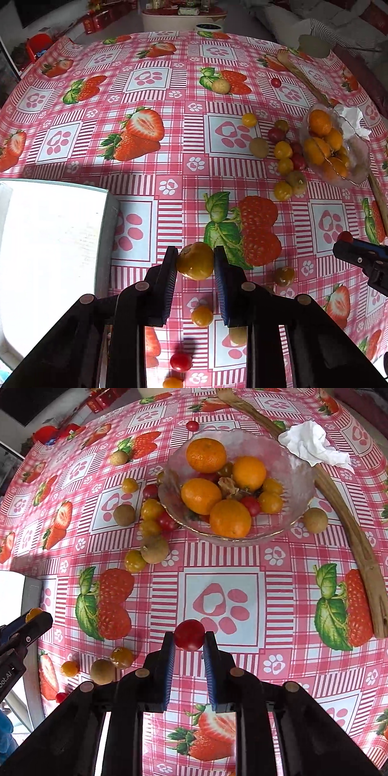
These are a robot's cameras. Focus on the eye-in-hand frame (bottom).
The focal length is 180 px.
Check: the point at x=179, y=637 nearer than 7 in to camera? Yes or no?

yes

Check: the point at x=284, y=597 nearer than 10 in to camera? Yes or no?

yes

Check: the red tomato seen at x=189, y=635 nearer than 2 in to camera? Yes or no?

no

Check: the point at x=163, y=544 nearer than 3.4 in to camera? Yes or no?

no

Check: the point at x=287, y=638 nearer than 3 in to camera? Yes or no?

no

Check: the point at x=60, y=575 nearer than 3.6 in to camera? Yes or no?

no

